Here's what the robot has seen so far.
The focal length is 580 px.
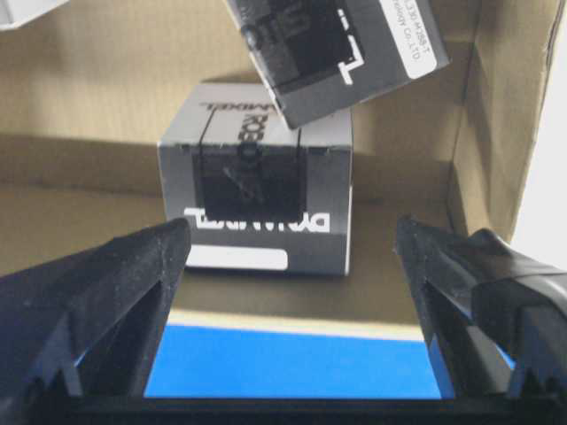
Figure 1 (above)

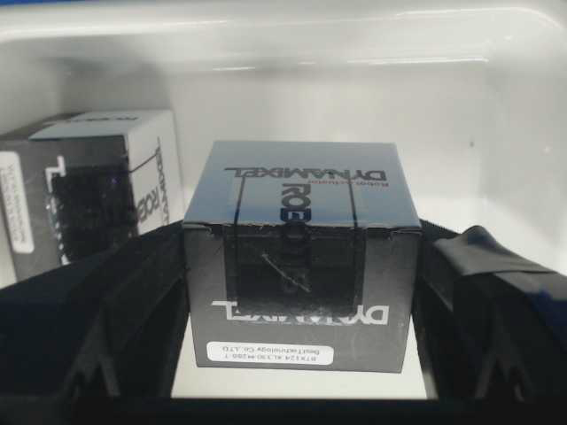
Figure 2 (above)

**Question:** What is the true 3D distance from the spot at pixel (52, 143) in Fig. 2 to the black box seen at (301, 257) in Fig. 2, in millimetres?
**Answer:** 95 millimetres

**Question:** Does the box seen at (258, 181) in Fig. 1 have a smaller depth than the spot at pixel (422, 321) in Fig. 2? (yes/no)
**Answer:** No

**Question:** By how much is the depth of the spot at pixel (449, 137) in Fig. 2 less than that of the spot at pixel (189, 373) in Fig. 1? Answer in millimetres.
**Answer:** 72 millimetres

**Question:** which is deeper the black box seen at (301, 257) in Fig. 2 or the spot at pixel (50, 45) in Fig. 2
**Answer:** The spot at pixel (50, 45) in Fig. 2

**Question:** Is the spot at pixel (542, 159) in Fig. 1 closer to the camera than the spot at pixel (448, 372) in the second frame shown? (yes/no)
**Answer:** No

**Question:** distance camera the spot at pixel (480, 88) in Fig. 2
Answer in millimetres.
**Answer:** 222 millimetres

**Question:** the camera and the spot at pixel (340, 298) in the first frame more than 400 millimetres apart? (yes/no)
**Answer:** No

